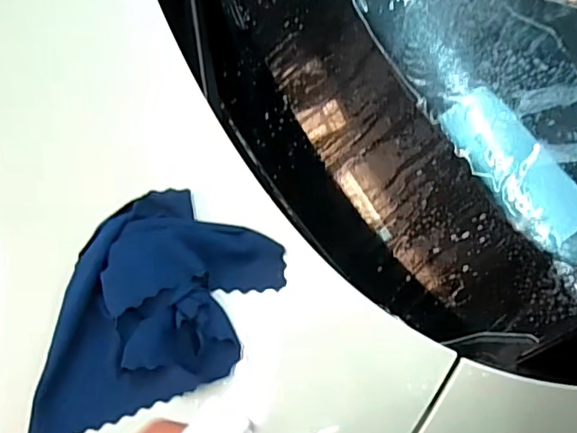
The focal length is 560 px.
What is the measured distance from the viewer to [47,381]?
1.492 ft

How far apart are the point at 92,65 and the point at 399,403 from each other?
2042mm

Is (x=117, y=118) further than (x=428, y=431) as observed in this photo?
Yes

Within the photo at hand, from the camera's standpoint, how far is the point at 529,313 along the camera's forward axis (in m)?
0.413

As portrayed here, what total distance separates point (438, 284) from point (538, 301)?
79mm

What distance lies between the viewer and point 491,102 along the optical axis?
1.374 feet

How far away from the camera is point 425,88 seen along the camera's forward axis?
0.445m

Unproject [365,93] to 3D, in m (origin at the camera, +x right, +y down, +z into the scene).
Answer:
(0.068, -0.107, 0.483)

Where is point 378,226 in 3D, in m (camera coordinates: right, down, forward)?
(0.079, 0.008, 0.487)

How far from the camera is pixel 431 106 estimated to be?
444 mm

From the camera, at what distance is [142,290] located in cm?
44.6

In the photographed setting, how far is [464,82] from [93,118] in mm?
1972

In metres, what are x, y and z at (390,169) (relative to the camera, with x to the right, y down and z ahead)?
(0.089, -0.040, 0.476)

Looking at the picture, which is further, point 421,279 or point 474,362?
point 421,279

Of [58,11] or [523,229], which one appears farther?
[58,11]

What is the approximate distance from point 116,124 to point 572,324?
80.96 inches

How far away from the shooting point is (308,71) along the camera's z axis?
0.523 m

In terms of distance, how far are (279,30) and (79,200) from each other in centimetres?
190.6

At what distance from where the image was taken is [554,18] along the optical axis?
1.286 feet

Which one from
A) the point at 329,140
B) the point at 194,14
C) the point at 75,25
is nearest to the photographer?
the point at 329,140

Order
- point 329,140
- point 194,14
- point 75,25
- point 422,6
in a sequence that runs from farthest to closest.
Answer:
point 75,25, point 194,14, point 329,140, point 422,6

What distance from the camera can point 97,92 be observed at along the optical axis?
7.151ft

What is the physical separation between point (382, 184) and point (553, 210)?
142 millimetres
